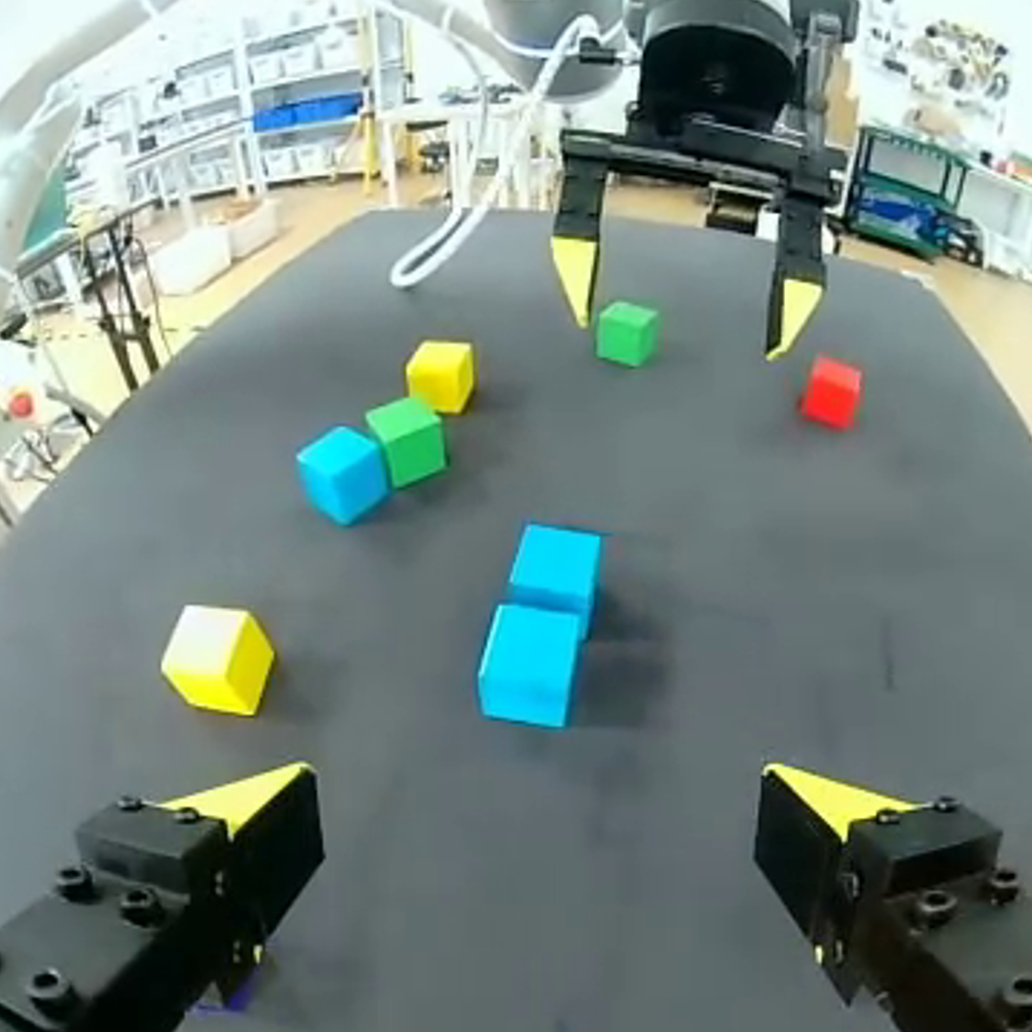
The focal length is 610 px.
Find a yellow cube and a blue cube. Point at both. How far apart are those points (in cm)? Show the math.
Yellow cube: pixel (217, 655), depth ≈ 19.1 cm
Blue cube: pixel (531, 652), depth ≈ 20.0 cm
Difference in the image plane ≈ 11.3 cm
Depth difference = 20.0 - 19.1 = 0.9 cm
Distance = √(difference in the image plane² + depth difference²) = √(11.3² + 0.9²) = 11.3 cm
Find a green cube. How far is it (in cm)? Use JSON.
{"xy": [410, 436], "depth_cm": 28.0}
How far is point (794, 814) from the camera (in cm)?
8.6
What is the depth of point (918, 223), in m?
3.06
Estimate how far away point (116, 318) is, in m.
1.20
